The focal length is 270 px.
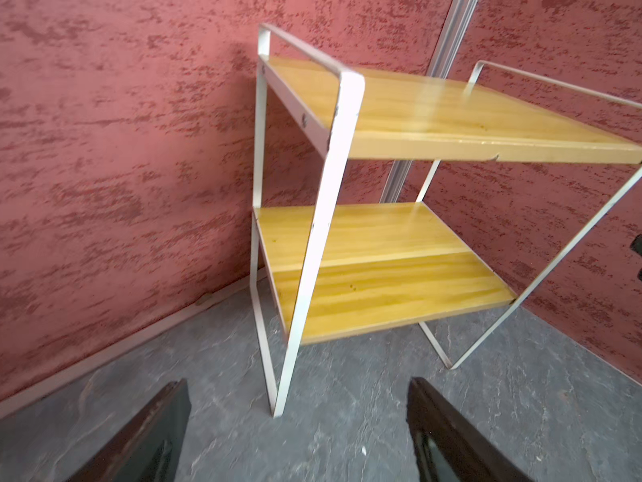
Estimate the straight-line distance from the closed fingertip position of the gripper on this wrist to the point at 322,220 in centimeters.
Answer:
9.1

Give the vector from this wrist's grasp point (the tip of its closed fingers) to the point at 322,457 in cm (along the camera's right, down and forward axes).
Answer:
(0.9, 18.8, 22.5)

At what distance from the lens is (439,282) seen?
34.1cm

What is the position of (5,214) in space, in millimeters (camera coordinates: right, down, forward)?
(-277, -22, 210)

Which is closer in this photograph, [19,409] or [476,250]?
[19,409]

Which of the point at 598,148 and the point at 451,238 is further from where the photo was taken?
the point at 451,238

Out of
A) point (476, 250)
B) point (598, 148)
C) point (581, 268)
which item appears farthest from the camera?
point (476, 250)

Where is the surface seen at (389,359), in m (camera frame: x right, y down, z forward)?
(0.103, 0.173, 0.434)

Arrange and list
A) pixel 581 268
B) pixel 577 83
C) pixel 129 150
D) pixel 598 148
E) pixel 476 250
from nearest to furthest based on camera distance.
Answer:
pixel 598 148
pixel 129 150
pixel 577 83
pixel 581 268
pixel 476 250

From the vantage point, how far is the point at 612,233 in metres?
0.531

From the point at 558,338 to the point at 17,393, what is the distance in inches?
33.76

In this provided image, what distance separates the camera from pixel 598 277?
1.850ft

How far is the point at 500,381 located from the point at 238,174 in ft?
1.645

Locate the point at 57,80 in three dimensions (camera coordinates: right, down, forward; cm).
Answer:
(-20.9, -11.9, 19.3)

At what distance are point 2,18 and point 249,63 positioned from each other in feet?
0.653

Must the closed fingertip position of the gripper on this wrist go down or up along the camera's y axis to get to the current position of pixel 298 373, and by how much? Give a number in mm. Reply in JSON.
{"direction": "down", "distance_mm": 126}

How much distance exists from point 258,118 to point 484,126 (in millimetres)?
221

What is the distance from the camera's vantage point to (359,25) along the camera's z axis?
0.396 m

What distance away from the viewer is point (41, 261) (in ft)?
0.818

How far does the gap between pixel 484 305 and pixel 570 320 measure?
444 millimetres

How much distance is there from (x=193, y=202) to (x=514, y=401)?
0.540m

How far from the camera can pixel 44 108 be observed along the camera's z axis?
195 millimetres

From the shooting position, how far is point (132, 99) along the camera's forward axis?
0.236m

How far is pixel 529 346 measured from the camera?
52.2cm

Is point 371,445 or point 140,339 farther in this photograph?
point 140,339

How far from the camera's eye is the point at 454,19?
55.6cm

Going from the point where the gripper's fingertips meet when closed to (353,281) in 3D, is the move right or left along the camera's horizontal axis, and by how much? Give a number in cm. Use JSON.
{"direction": "right", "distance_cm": 4.4}
